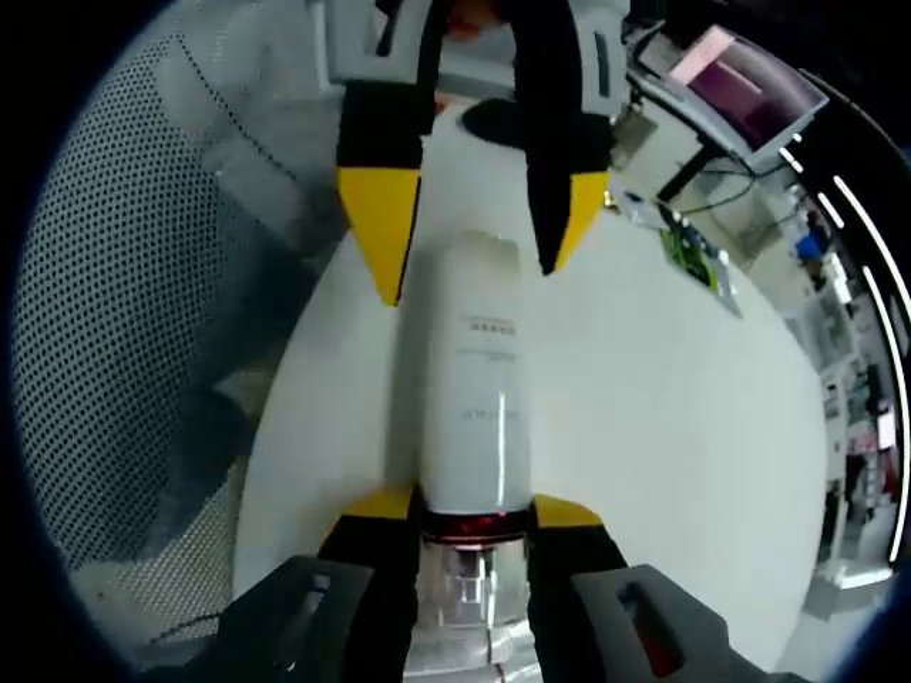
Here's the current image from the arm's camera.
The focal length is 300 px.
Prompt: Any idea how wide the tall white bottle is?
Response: 3.5 cm.

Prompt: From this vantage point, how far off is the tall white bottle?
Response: 9.5 cm.

